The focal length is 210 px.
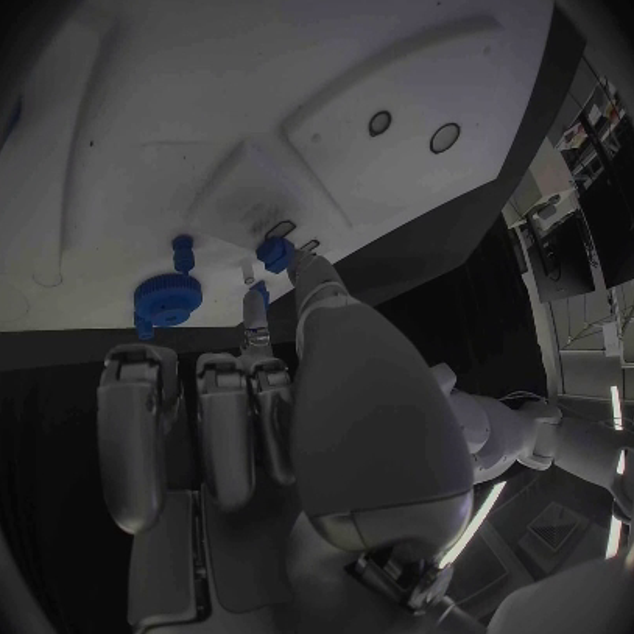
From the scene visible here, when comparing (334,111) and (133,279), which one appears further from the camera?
(133,279)

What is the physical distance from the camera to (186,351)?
1.177 feet

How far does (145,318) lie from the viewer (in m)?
0.152

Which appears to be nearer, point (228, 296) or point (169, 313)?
point (169, 313)

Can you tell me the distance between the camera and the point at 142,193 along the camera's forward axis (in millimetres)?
75

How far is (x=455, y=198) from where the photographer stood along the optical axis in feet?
0.605

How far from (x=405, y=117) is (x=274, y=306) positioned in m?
0.266

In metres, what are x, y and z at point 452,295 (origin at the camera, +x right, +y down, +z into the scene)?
(0.854, -0.120, 1.162)

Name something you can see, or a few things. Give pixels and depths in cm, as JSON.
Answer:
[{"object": "small blue peg", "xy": [181, 248], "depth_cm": 11.4}, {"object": "blue gear", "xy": [164, 295], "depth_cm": 13.8}]

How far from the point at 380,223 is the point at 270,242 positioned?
0.111 m

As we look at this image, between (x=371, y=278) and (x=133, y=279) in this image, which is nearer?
(x=133, y=279)

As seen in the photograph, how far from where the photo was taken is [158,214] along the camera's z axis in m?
0.091

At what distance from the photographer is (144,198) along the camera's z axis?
7.8 cm

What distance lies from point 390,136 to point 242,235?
102 millimetres

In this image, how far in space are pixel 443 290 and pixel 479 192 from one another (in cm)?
117.7

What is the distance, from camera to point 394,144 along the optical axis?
99 millimetres

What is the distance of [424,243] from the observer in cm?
28.6

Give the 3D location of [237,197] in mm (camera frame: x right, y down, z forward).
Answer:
(-42, -52, 101)
